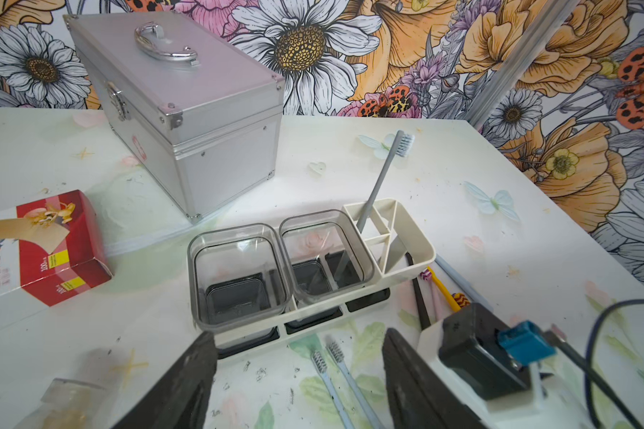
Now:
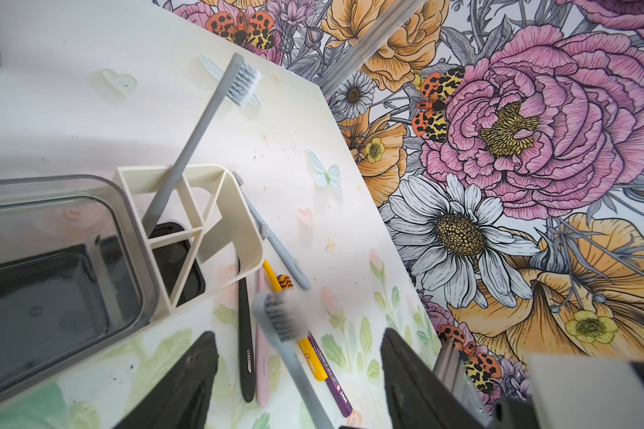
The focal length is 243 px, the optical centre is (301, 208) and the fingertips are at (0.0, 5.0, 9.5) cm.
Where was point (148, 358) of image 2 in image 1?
[359, 335]
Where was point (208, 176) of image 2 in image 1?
[385, 207]
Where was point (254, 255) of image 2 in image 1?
[427, 254]
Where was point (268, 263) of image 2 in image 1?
[439, 279]
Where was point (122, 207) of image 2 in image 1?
[348, 224]
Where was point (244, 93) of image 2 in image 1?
[406, 149]
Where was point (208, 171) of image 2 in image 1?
[385, 203]
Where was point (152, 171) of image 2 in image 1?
[357, 205]
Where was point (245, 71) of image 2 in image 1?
[405, 137]
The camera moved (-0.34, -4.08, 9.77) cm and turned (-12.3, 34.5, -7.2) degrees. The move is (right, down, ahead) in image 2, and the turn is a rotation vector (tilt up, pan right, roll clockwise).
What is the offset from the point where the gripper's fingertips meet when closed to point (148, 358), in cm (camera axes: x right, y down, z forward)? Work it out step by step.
Match in image 1: (359, 335)
Lens distortion: small
Without the rotation = (359, 335) rotated by (12.3, -34.5, 7.2) degrees = (195, 275)
Parallax in y = 275 - 358 = -83 px
Pixels from centre = 275 - 208 = 67 px
Depth = (focal length * move down - pixels from centre * move ahead) / parallax = (243 * (-4.08) - 67 * 9.77) / (-83) = (-991.44 - 654.59) / (-83) = -1646.03 / (-83) = 19.8 cm
Right of the camera ~ -12.5 cm
Down from the camera ~ 11.4 cm
Offset = (right, down, depth) - fingertips = (-12.5, 11.4, 19.8) - (0.0, 5.0, 9.5) = (-12.5, 6.4, 10.3) cm
Would closing now pinch that exact spot? no
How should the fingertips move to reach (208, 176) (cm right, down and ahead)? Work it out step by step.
Match in image 1: (385, 207)
Lens distortion: small
Without the rotation = (385, 207) rotated by (12.3, -34.5, 7.2) degrees = (237, 154)
Parallax in x = 237 - 208 = 29 px
Pixels from centre = 237 - 301 = -64 px
Depth = (focal length * move right - pixels from centre * move ahead) / parallax = (243 * (-0.34) - (-64) * 9.77) / 29 = (-82.62 - (-625.28)) / 29 = 542.66 / 29 = 18.7 cm
Right of the camera ~ -7.1 cm
Down from the camera ~ -2.3 cm
Offset = (right, down, depth) - fingertips = (-7.1, -2.3, 18.7) - (0.0, 5.0, 9.5) = (-7.1, -7.3, 9.2) cm
Would closing now pinch that exact spot? no
